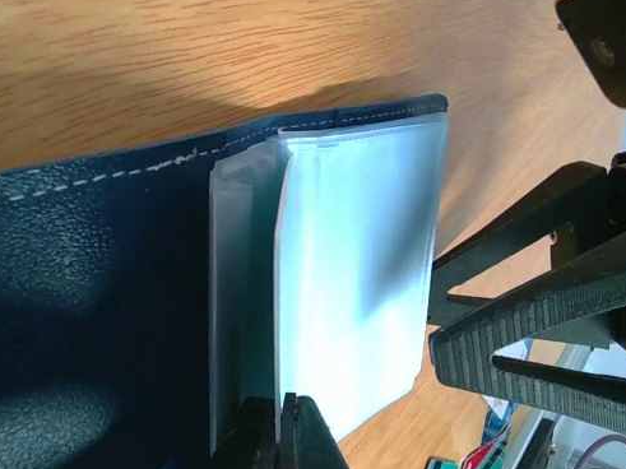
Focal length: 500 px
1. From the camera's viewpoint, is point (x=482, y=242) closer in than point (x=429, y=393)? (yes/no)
Yes.
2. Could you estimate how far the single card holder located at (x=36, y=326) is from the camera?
Approximately 7.6 cm.
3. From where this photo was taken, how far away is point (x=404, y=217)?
Looks like 14.8 cm.
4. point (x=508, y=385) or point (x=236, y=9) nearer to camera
Point (x=236, y=9), I think.
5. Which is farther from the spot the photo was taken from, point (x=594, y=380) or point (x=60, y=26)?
Point (x=594, y=380), I'd say.
